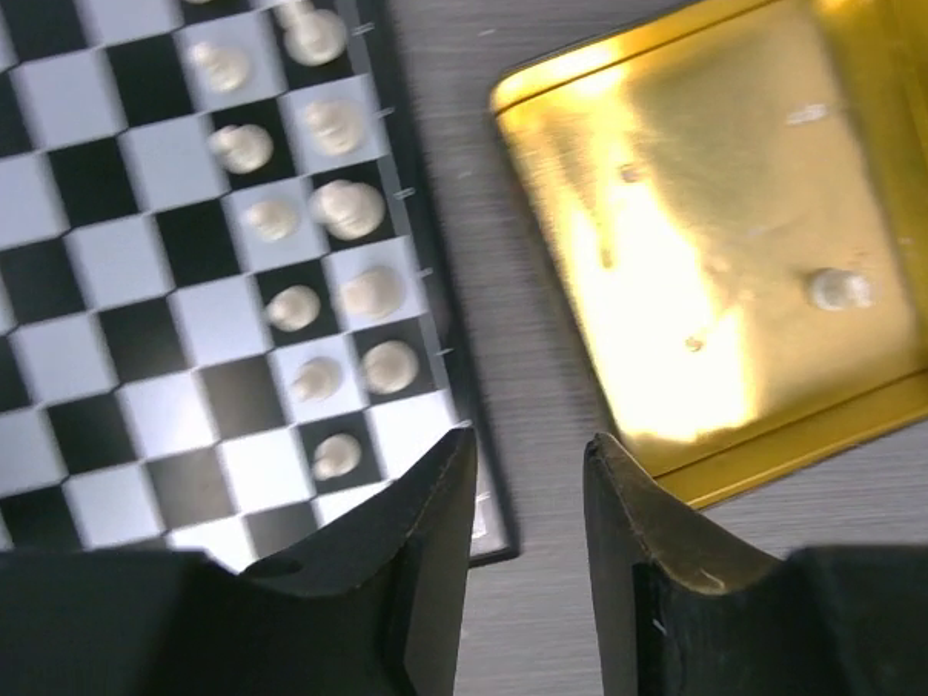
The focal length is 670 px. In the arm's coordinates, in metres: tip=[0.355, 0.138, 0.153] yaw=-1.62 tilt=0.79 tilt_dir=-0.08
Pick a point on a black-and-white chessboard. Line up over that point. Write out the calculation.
Black-and-white chessboard: at (114, 418)
Where the gripper would land: (520, 381)
Error right in the picture ≈ -0.165 m
Error up in the picture ≈ -0.011 m
Picture right, in the arm's axes = (cos(yaw), sin(yaw)) = (cos(-1.62), sin(-1.62)) = (-0.049, -0.999)
Picture up, in the arm's axes = (-sin(yaw), cos(yaw)) = (0.999, -0.049)
Move = error right × picture right + error up × picture up = -0.165 × (-0.049, -0.999) + (-0.011) × (0.999, -0.049) = (-0.003, 0.165) m
Target = tip + move = (0.355, 0.138) + (-0.003, 0.165) = (0.352, 0.303) m
Distance to move = √((-0.003)² + 0.165²) = 0.165 m
Already lined up (within 0.02 m)? 0.165 ≥ 0.02, so no
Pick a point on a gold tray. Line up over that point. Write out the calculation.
Gold tray: at (761, 142)
Where the gripper would land: (520, 381)
Error right in the picture ≈ 0.100 m
Error up in the picture ≈ 0.101 m
Picture right, in the arm's axes = (cos(yaw), sin(yaw)) = (cos(-1.62), sin(-1.62)) = (-0.049, -0.999)
Picture up, in the arm's axes = (-sin(yaw), cos(yaw)) = (0.999, -0.049)
Move = error right × picture right + error up × picture up = 0.100 × (-0.049, -0.999) + 0.101 × (0.999, -0.049) = (0.096, -0.105) m
Target = tip + move = (0.355, 0.138) + (0.096, -0.105) = (0.451, 0.033) m
Distance to move = √(0.096² + (-0.105)²) = 0.142 m
Already lined up (within 0.02 m)? 0.142 ≥ 0.02, so no
